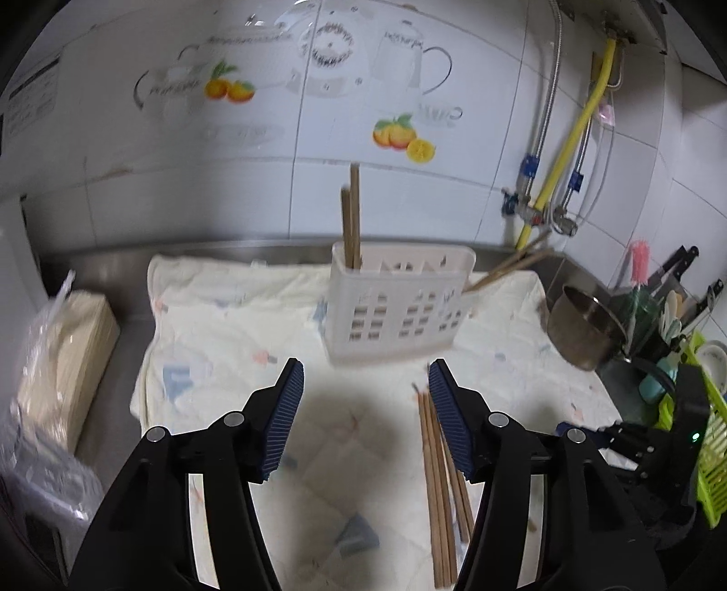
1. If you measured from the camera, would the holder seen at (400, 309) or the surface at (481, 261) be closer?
holder seen at (400, 309)
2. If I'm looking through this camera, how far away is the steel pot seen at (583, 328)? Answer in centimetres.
37.3
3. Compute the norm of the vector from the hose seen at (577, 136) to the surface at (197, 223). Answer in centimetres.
63.3
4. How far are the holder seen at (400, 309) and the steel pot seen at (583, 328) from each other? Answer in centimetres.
34.4
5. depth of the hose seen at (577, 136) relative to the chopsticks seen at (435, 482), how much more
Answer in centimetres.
9.7
